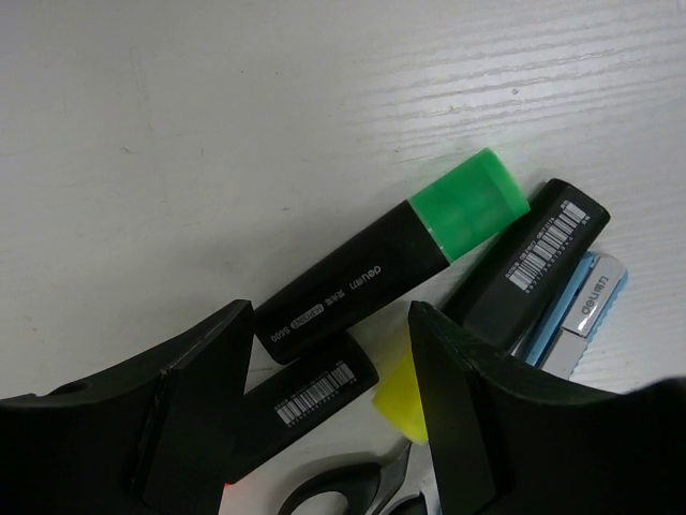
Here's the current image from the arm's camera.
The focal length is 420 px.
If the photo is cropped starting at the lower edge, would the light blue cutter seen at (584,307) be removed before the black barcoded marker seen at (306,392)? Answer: no
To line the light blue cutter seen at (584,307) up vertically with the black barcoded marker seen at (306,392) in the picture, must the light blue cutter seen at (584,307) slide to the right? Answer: no
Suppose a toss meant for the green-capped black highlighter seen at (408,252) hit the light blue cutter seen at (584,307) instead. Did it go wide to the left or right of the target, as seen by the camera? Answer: right
